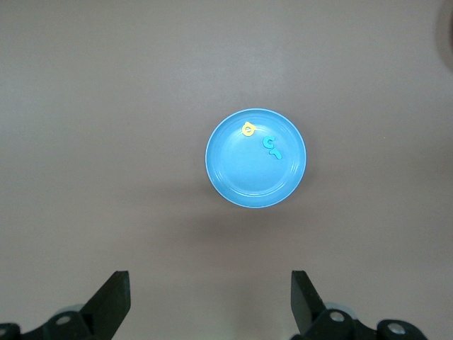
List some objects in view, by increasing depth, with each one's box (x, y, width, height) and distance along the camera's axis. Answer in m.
- yellow letter: [242, 122, 14, 15], 0.546 m
- blue plate: [205, 108, 101, 100], 0.557 m

